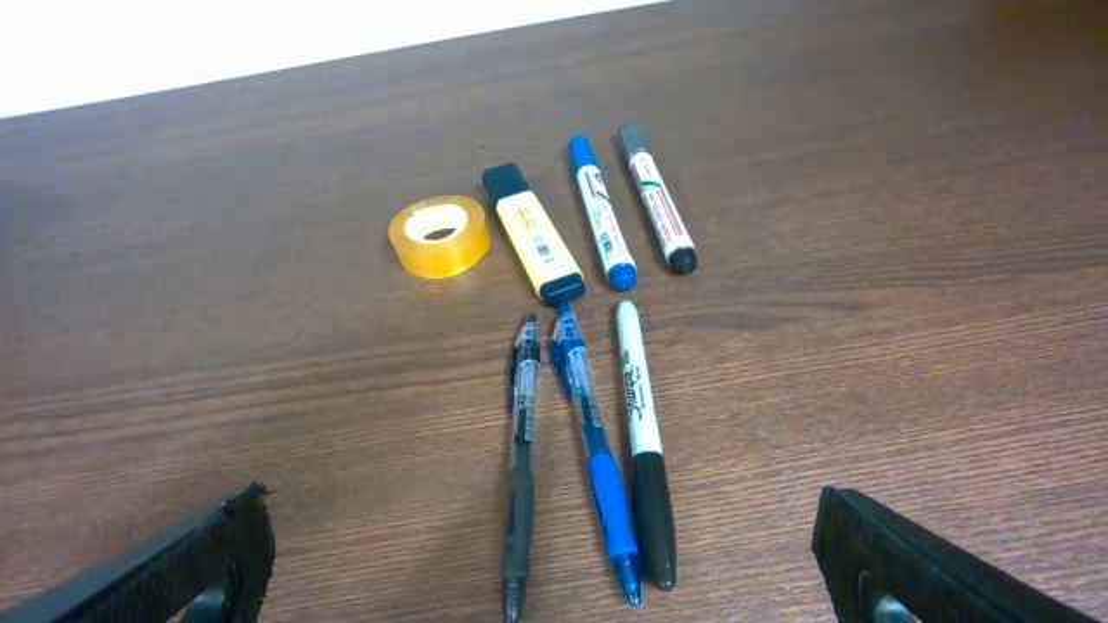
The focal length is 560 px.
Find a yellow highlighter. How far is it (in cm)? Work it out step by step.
Location: (532, 234)
Endpoints: (511, 244), (553, 223)
Size in pixels = sqrt((553 - 511)^2 + (244 - 223)^2) = 47 px
Physical size ≈ 2.6 cm
Distance from the camera = focal length * physical size / size in pixels = 560 * 2.6 / 47 = 31.0 cm
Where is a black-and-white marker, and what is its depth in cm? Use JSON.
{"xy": [641, 440], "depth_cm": 22.9}
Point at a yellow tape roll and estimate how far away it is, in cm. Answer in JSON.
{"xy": [438, 234], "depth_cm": 32.8}
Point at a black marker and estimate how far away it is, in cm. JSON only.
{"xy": [658, 198], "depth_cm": 32.6}
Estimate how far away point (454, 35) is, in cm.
55.5
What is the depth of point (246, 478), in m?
0.248
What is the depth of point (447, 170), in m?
0.396
